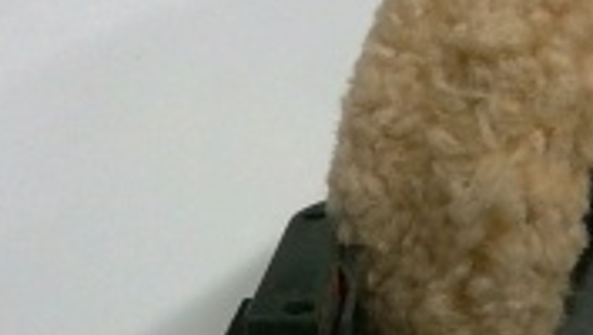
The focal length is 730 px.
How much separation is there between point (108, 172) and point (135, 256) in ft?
0.11

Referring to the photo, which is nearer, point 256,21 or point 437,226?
point 437,226

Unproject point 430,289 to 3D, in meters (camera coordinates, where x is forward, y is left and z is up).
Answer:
(0.086, -0.016, -0.015)

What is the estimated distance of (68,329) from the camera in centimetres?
18.6

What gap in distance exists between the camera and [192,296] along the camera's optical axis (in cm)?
19.0

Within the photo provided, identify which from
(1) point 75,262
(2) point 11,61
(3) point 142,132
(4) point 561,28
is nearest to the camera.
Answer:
(4) point 561,28

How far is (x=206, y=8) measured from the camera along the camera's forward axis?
278mm

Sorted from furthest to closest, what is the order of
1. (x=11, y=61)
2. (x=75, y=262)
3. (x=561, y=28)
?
(x=11, y=61) → (x=75, y=262) → (x=561, y=28)

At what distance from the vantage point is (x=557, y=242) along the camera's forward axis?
8.3 centimetres

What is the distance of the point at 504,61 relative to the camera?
81 mm

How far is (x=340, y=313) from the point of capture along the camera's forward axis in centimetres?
8.3

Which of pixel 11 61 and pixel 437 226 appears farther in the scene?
pixel 11 61

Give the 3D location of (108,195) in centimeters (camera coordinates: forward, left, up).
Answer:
(21.7, 5.1, -0.9)

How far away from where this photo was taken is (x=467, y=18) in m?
0.08

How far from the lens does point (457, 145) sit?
0.273 ft

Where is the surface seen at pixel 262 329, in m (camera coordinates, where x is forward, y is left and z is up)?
(0.075, 0.003, -0.017)

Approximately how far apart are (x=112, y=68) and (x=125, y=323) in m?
0.10

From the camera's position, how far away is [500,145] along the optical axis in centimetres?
8.2

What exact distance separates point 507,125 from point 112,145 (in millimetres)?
168

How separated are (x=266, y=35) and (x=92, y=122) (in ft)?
0.22

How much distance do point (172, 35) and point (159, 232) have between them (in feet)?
0.29
